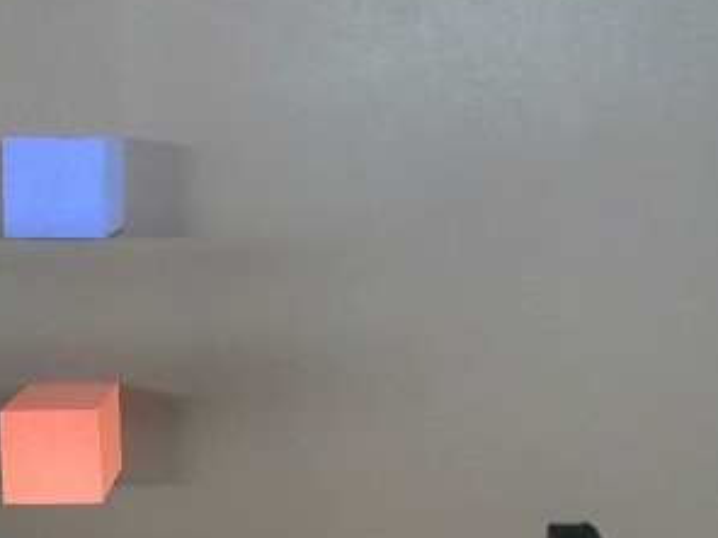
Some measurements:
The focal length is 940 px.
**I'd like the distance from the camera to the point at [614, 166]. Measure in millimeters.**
623

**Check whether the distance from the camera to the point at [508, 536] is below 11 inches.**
No.

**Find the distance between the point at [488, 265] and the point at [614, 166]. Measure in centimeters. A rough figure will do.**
11

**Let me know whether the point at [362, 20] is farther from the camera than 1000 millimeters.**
No.

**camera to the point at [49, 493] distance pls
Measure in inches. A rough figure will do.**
23

